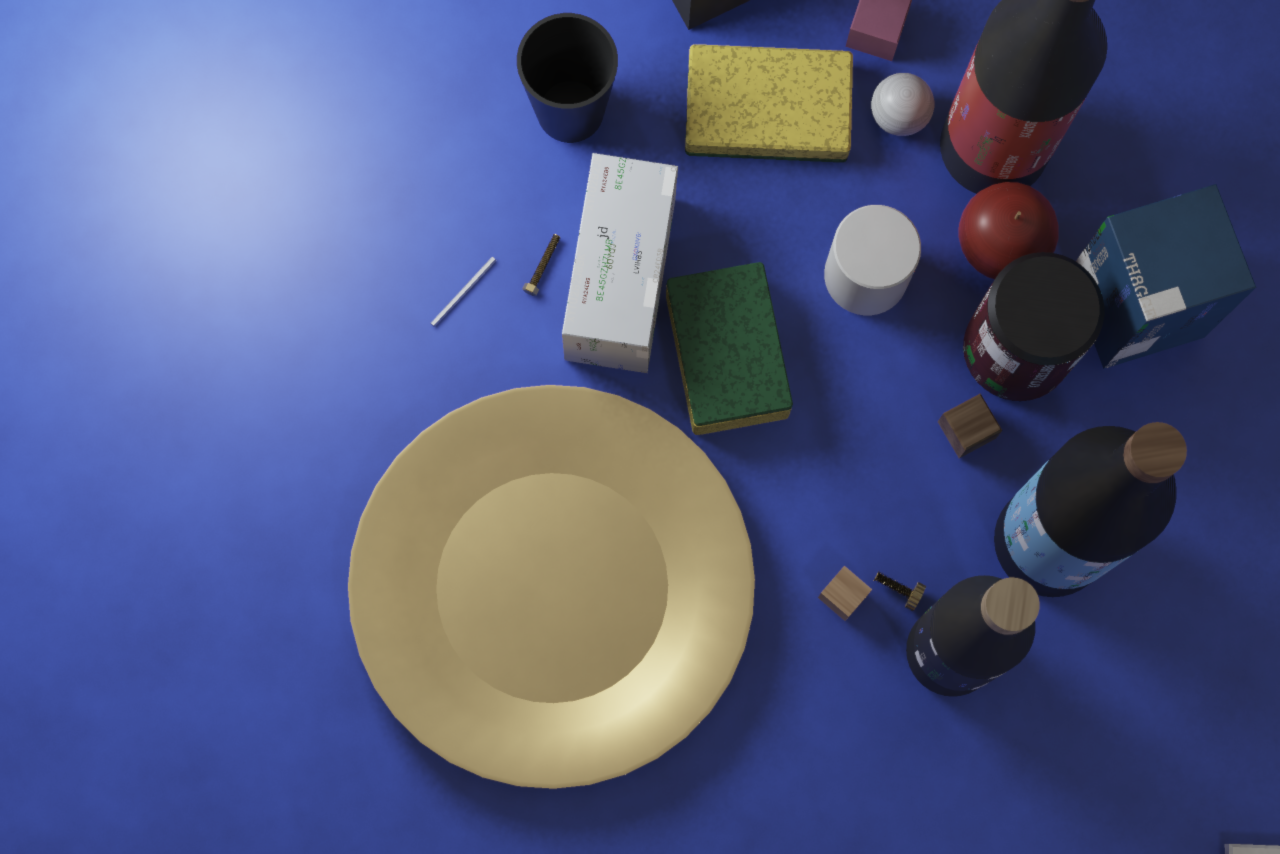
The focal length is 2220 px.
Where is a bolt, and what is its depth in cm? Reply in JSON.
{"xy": [903, 589], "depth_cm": 145.8}
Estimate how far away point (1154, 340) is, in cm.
145.6
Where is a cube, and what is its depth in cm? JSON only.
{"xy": [844, 593], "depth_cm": 144.5}
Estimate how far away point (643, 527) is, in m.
1.47
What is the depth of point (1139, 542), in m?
1.28
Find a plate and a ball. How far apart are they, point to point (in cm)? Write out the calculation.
Plate: at (551, 586), depth ≈ 146.4 cm
Ball: at (902, 104), depth ≈ 149.8 cm
Gap in the image plane ≈ 40.0 cm
Depth gap = 149.8 - 146.4 = 3.4 cm
Distance = √(gap in the image plane² + depth gap²) = √(40.0² + 3.4²) = 40.1 cm
